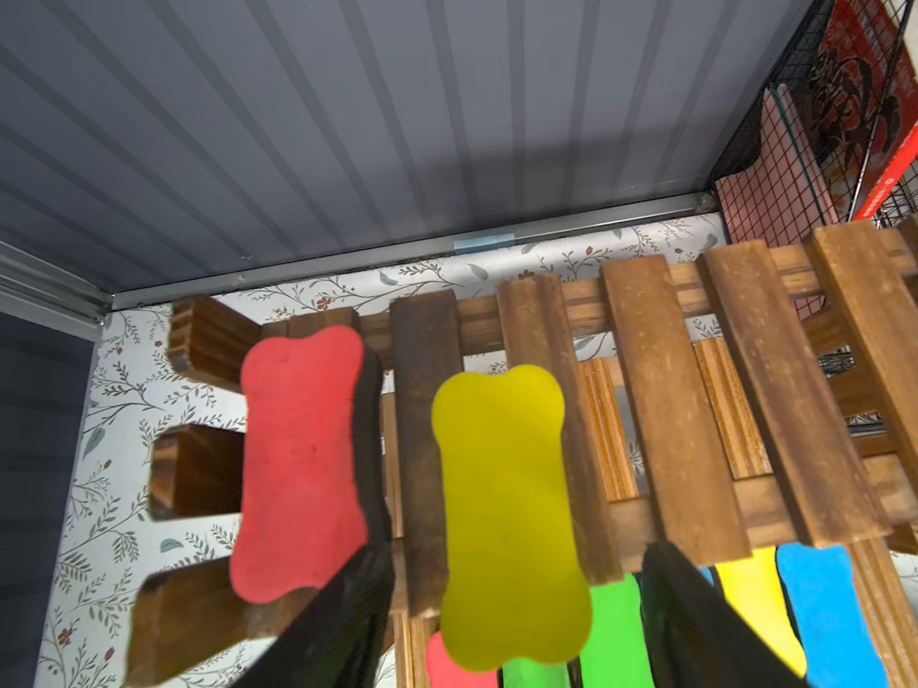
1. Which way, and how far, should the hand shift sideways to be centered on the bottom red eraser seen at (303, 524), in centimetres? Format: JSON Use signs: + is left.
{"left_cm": 5.5}
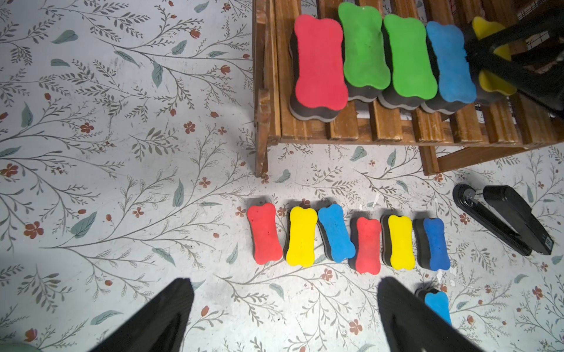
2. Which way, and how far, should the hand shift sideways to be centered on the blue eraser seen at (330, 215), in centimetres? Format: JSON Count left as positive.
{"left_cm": -6.7}
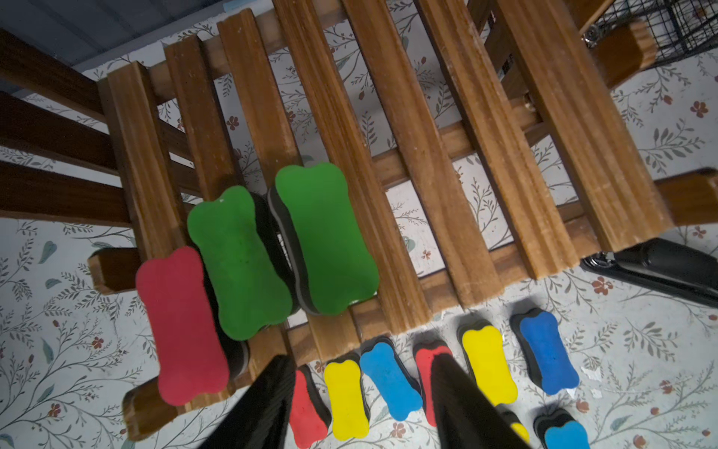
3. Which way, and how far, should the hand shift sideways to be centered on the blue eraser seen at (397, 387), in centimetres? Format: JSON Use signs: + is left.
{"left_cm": -3.9}
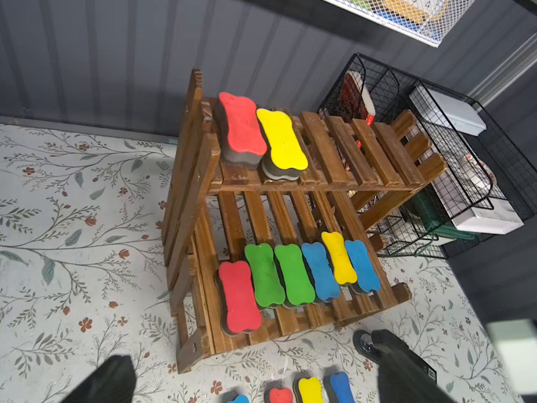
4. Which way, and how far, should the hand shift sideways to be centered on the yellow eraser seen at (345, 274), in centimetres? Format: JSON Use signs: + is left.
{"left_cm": -12.0}
